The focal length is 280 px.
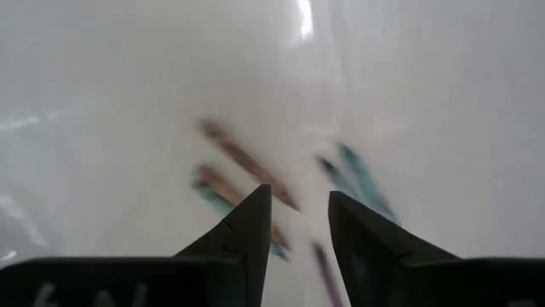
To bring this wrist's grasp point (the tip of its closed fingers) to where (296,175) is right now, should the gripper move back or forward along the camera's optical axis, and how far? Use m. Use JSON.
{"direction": "forward", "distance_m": 0.087}

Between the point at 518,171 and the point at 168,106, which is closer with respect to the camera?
the point at 168,106

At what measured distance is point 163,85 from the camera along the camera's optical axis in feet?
0.561

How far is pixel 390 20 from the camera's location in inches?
6.79

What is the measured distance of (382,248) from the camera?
62 millimetres

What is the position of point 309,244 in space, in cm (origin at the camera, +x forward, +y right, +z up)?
(21.4, 2.6, -7.0)

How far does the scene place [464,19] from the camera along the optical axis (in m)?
0.176

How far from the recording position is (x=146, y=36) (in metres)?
0.162

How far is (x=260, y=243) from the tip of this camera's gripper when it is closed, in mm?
43

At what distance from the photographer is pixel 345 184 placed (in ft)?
0.662

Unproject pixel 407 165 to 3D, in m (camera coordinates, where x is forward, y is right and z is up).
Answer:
(0.203, 0.097, -0.008)

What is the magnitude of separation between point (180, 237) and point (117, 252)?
0.048 metres

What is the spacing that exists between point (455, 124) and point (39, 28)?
0.895 ft

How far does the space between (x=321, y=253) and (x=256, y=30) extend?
0.556 ft

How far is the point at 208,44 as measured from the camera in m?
0.167

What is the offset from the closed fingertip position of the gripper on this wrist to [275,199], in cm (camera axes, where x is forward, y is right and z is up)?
(9.1, -1.1, -1.4)

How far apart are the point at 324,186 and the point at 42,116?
0.191m

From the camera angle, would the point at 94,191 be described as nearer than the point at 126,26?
No

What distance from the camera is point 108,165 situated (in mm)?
182

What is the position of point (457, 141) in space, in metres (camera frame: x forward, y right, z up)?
(0.200, 0.133, 0.010)

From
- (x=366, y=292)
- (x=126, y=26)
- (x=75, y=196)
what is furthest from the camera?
(x=75, y=196)

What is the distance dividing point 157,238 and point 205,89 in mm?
114

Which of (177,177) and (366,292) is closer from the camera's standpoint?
(366,292)

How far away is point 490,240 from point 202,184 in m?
0.241

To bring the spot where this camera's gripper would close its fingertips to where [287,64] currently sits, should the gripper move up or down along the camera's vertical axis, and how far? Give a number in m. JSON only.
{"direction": "up", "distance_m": 0.076}

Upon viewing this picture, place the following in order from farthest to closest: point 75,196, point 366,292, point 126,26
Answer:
1. point 75,196
2. point 126,26
3. point 366,292

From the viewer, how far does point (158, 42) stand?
16.4 cm
